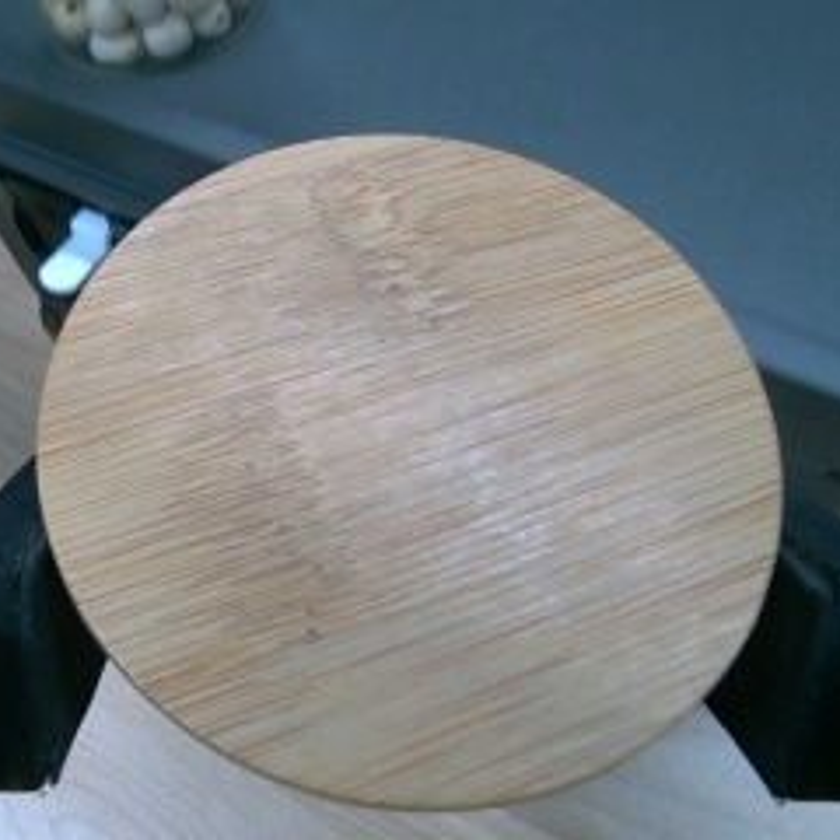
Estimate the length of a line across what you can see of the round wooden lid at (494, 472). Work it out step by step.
Actual size: about 5.8 cm
Edges: (40, 472), (778, 472)
Size in pixels = 778 - 40 = 738 px
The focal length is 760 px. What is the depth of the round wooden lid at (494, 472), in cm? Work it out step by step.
Depth = focal length * actual size / size in pixels = 760 * 5.8 / 738 = 6.0 cm
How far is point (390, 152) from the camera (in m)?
0.072
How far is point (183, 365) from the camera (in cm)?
6.3
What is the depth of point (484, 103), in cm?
19.0
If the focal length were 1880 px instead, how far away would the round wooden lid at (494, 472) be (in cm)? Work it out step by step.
Depth = focal length * actual size / size in pixels = 1880 * 5.8 / 738 = 14.8 cm
